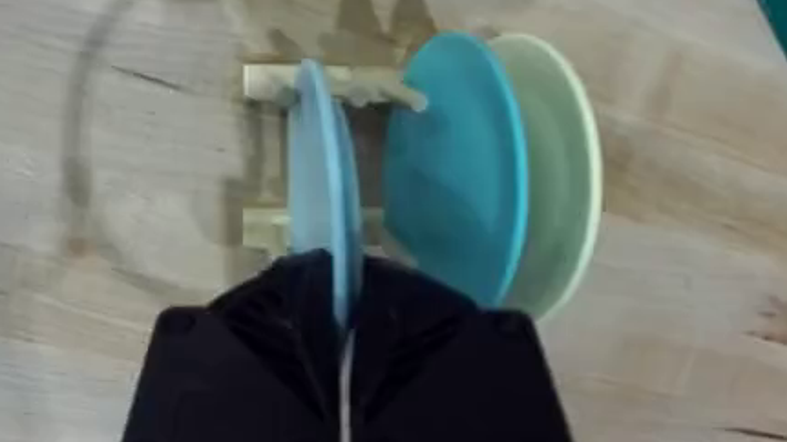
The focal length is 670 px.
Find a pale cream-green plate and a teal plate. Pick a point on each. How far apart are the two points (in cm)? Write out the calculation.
Pale cream-green plate: at (563, 152), depth ≈ 22.3 cm
Teal plate: at (457, 179), depth ≈ 24.7 cm
Gap across the image ≈ 3.2 cm
Depth gap = 24.7 - 22.3 = 2.4 cm
Straight-line distance = √(gap across the image² + depth gap²) = √(3.2² + 2.4²) = 4.0 cm
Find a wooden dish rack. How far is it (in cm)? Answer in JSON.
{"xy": [276, 84], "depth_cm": 29.1}
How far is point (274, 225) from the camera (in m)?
0.308
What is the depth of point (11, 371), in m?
0.322
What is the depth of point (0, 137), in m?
0.294
